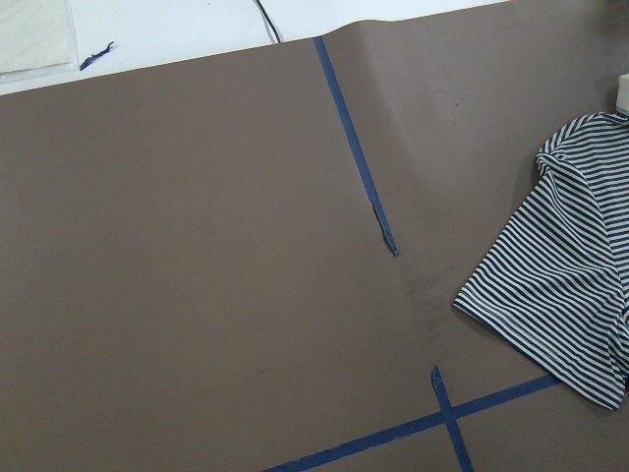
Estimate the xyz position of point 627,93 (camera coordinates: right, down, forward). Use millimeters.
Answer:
(340, -158, 495)

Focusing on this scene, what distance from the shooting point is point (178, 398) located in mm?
377

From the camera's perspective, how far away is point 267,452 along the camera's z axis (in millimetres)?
370

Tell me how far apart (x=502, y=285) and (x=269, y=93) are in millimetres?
296

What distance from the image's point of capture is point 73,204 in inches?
16.43

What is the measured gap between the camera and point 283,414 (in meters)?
0.379

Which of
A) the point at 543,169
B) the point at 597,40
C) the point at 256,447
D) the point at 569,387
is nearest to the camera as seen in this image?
the point at 256,447

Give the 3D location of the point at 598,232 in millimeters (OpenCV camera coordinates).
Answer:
(279, -6, 450)

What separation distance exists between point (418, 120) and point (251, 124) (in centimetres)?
17.2

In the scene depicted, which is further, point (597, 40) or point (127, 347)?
point (597, 40)

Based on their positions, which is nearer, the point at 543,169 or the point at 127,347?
the point at 127,347

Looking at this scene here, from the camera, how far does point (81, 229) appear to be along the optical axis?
1.349 feet

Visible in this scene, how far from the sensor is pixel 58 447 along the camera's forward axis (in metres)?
0.358

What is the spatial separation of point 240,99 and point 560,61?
0.360 meters

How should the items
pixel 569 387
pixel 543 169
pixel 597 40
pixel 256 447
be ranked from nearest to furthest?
1. pixel 256 447
2. pixel 569 387
3. pixel 543 169
4. pixel 597 40

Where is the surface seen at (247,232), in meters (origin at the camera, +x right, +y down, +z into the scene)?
(-0.063, -0.006, 0.423)

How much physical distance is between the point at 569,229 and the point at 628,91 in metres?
0.182

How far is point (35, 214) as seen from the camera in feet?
1.351

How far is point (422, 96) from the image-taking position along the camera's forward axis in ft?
1.584

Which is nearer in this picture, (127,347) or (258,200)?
(127,347)

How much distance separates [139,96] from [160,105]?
2.4cm

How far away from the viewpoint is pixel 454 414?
390 mm

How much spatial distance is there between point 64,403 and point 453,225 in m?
0.374
